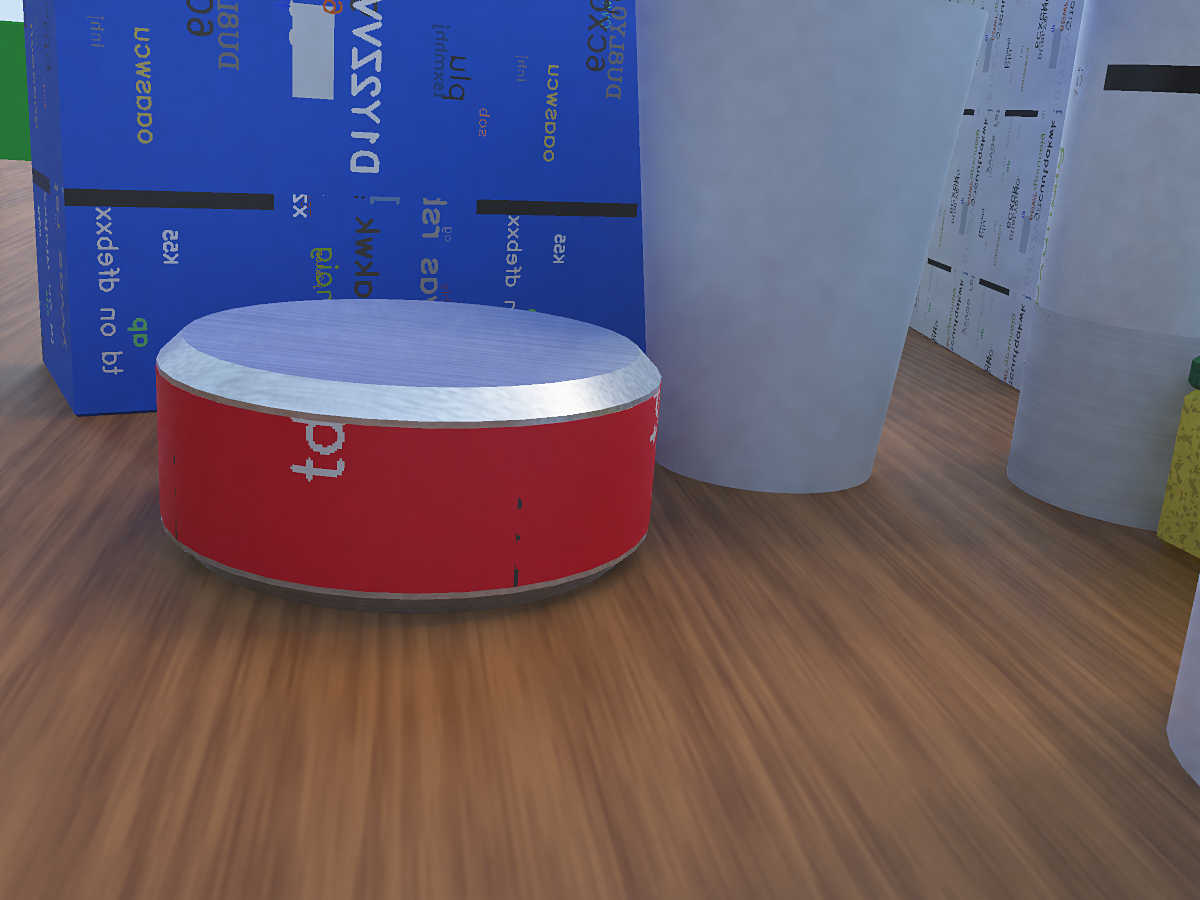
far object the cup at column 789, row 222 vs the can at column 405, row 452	The cup
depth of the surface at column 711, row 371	25.1 cm
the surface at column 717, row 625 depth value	18.7 cm
